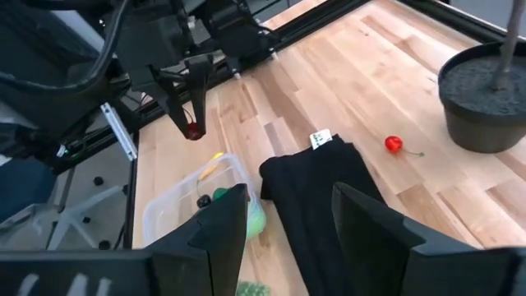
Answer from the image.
how far r the fingers from the red cherry located at (x=394, y=145)
Answer:
0.34 m
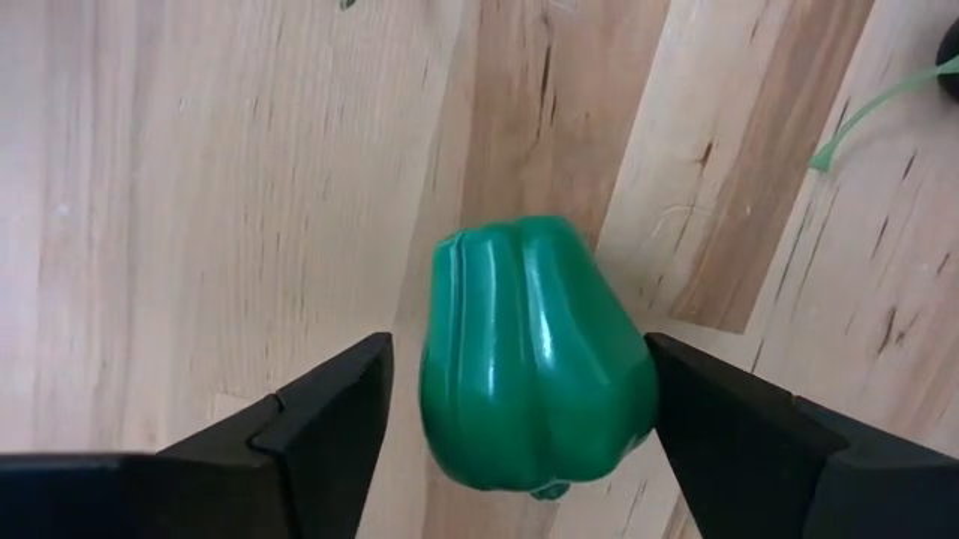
how far r the fingers from the green toy pepper located at (x=532, y=367)
Answer:
0.03 m
